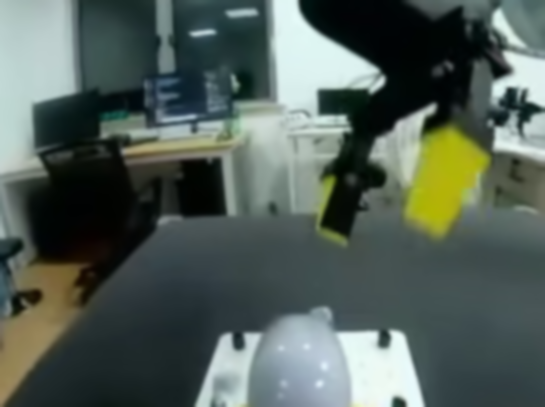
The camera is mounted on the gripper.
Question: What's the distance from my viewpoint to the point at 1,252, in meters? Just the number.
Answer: 1.81

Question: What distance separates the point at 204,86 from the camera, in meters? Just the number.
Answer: 2.41

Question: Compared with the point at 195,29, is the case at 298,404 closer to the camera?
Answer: Yes.

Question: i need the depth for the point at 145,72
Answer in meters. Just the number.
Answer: 2.93

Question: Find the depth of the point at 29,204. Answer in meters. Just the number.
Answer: 2.65

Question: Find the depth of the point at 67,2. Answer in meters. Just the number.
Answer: 2.77

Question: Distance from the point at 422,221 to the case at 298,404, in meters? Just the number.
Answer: 0.11

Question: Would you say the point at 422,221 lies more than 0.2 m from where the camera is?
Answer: No.

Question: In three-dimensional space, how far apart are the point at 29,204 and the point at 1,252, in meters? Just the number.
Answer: 0.95

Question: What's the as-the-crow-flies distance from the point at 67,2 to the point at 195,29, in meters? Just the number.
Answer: 1.21

